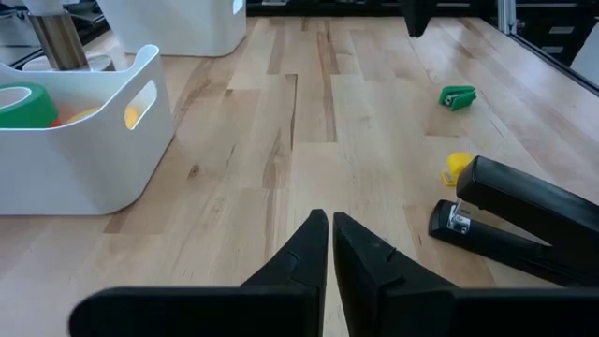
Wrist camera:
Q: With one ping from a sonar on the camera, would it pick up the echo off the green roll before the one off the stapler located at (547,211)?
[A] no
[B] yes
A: A
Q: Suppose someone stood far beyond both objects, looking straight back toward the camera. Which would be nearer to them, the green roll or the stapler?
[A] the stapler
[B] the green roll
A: B
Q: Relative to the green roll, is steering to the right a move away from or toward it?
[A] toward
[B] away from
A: B
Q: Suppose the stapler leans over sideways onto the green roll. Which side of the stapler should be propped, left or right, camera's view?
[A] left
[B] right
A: A
